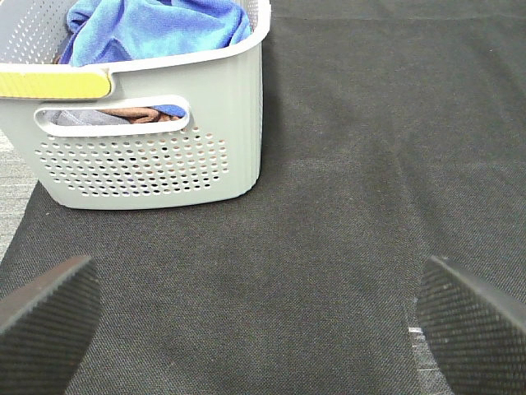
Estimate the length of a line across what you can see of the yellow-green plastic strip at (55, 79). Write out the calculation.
Physical size ≈ 2.6 cm
Edge pixels: (55, 100), (56, 65)
Size in pixels = √((56 - 55)² + (100 - 65)²) = 35 px
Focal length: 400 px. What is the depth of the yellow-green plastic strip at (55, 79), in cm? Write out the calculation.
Depth = focal length · physical size / size in pixels = 400 · 2.6 / 35 = 29.7 cm
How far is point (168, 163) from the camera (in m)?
0.380
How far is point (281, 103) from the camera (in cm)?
55.5
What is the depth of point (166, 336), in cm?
35.6
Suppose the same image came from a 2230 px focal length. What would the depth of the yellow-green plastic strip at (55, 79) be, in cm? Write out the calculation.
Depth = focal length · physical size / size in pixels = 2230 · 2.6 / 35 = 165.7 cm
